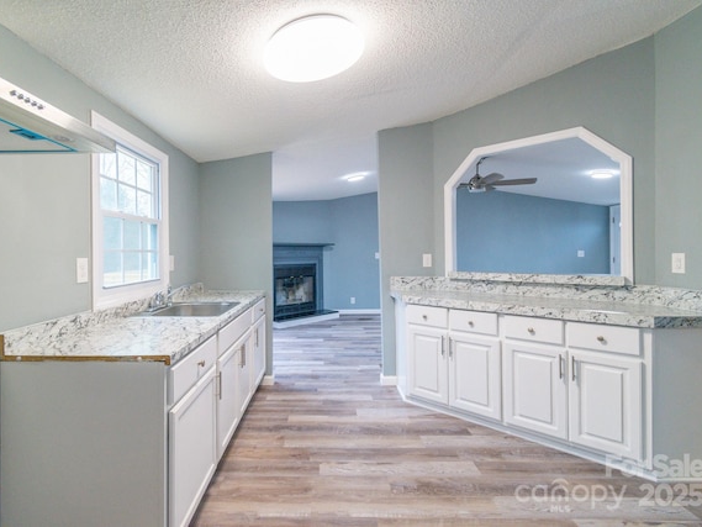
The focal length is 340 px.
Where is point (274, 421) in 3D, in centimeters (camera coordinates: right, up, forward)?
(-57, -116, 247)

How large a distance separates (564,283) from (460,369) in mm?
978

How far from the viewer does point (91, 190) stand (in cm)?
173

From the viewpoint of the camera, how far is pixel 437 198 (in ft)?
10.3

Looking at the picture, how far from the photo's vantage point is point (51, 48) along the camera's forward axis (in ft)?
4.66

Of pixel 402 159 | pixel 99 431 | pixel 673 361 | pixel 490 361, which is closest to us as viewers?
pixel 99 431

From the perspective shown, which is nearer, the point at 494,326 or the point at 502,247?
the point at 494,326

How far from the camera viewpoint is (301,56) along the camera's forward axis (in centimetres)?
163

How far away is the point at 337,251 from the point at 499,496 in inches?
221

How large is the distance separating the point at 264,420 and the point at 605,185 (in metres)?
5.73

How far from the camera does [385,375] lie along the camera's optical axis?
3.22 metres

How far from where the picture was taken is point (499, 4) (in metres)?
1.72

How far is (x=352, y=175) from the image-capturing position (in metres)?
5.02

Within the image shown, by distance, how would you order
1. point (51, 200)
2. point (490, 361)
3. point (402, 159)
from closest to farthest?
point (51, 200)
point (490, 361)
point (402, 159)

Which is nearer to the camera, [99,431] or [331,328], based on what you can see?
[99,431]

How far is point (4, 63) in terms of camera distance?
127cm

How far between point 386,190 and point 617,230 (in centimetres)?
597

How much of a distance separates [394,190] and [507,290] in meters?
1.31

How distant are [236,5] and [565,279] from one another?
2.61 meters

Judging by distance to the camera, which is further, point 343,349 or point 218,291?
point 343,349

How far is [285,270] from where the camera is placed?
21.0 feet

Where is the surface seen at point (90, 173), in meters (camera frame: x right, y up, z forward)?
(-1.37, 0.47, 1.72)

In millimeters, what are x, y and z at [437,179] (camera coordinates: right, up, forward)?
(781, 765, 3139)
